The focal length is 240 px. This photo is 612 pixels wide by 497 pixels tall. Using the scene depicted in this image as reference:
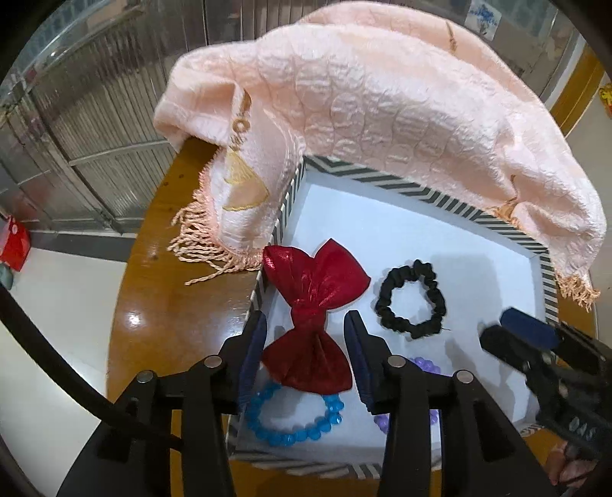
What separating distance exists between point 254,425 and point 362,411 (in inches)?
3.08

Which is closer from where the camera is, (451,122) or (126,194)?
(451,122)

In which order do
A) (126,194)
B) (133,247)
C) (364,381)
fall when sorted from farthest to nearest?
1. (126,194)
2. (133,247)
3. (364,381)

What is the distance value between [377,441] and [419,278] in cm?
14.2

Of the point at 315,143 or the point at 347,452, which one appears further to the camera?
the point at 315,143

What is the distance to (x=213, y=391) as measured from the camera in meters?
0.064

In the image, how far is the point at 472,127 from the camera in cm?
15.0

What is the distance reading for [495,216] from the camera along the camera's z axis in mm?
182

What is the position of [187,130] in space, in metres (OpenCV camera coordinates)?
(-0.101, -0.107, 0.159)

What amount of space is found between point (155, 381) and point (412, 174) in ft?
0.883

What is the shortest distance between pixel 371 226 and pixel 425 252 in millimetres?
56

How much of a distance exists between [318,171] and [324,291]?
0.104 metres

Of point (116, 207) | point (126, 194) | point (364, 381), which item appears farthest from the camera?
point (116, 207)

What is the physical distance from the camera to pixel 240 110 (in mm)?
132

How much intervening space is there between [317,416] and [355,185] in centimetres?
19.1

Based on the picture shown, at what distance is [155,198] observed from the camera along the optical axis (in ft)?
0.674

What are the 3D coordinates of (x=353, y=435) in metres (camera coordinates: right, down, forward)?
(0.035, 0.134, 0.135)

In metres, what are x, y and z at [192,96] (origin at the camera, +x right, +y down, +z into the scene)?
(-0.087, -0.122, 0.133)

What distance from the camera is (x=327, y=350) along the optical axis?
14.1 centimetres

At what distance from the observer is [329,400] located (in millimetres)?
140

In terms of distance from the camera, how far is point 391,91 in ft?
0.463

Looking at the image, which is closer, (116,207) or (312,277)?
(312,277)

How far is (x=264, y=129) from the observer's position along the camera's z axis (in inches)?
6.02
